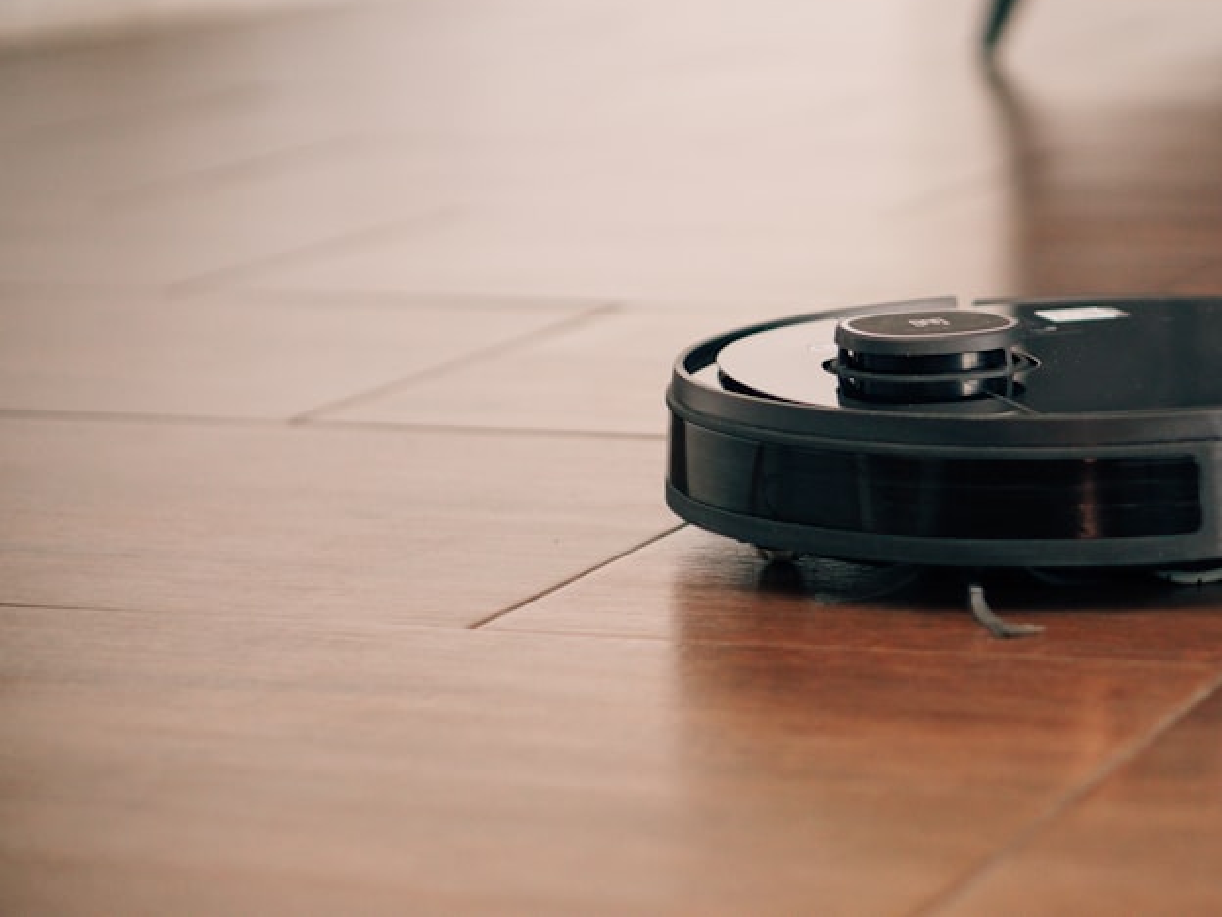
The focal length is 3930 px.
What distance is the black robot vacuum at (1089, 432) from the camera at? A rough figure will do. Tell me briefly.
Approximately 1.5 meters.
Estimate the camera's range to the glossy black top cover. A rough figure will do. Answer in a sentence.
It's 1.6 meters away.
